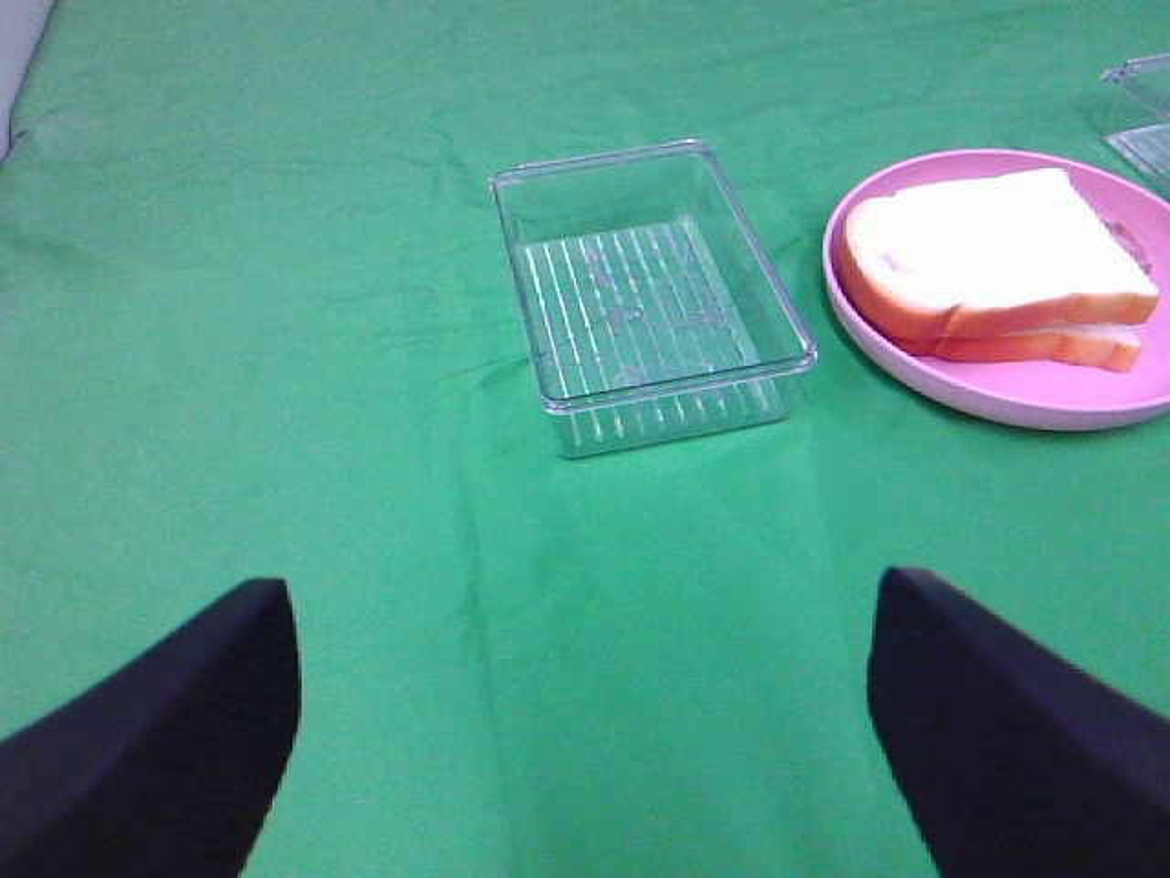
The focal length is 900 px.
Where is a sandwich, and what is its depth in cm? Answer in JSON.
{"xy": [989, 269], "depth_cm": 45.1}
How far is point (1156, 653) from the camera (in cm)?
37.4
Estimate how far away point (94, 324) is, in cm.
52.8
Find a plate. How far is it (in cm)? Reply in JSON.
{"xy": [1046, 394], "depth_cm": 46.3}
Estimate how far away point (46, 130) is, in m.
0.67
